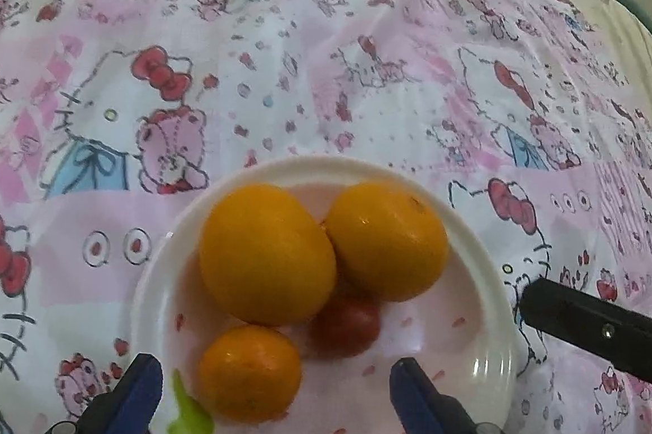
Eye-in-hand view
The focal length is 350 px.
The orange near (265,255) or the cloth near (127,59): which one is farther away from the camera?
cloth
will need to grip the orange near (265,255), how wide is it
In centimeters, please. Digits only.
6
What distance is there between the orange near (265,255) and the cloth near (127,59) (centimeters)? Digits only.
19
